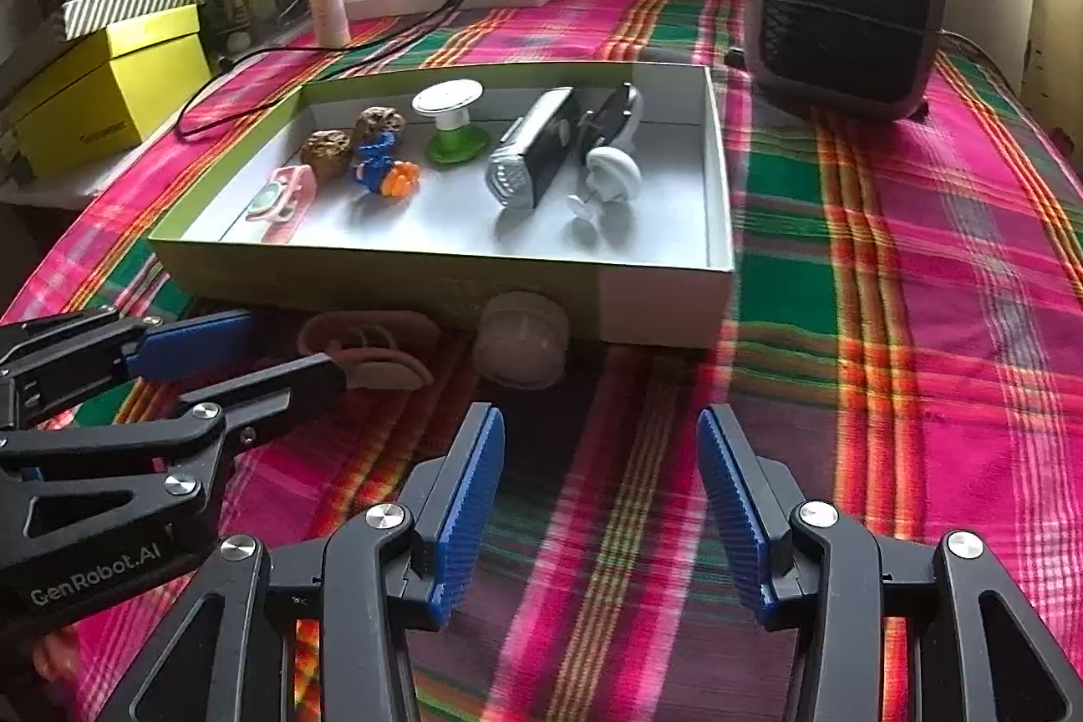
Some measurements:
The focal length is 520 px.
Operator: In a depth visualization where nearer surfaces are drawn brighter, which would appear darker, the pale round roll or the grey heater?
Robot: The grey heater
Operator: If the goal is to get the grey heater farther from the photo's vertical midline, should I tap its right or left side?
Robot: Left
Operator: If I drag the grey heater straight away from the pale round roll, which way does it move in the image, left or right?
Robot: Right
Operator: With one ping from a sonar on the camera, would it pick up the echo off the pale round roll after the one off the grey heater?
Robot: No
